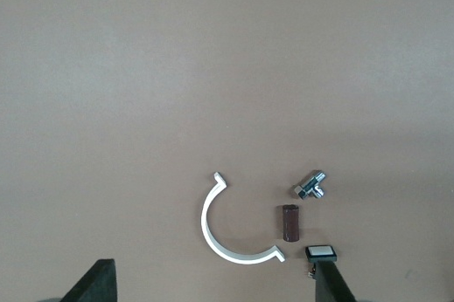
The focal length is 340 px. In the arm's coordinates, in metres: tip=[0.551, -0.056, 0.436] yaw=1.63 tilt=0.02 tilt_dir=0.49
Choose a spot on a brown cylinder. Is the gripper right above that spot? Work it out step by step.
Brown cylinder: pixel (289, 209)
Spot straight below the gripper: (229, 160)
Gap right in the picture ~ 0.104 m
Gap up in the picture ~ -0.086 m
Picture right, in the arm's axes = (cos(yaw), sin(yaw)) = (cos(1.63), sin(1.63)) = (-0.059, 0.998)
Picture up, in the arm's axes = (-sin(yaw), cos(yaw)) = (-0.998, -0.059)
Move = gap right * picture right + gap up * picture up = 0.104 * (-0.059, 0.998) + (-0.086) * (-0.998, -0.059) = (0.080, 0.109) m
Target = tip + move = (0.551, -0.056) + (0.080, 0.109) = (0.631, 0.053) m
Length of the move = sqrt(0.080**2 + 0.109**2) = 0.135 m
Lined up (within 0.02 m)? 0.135 >= 0.02, so no
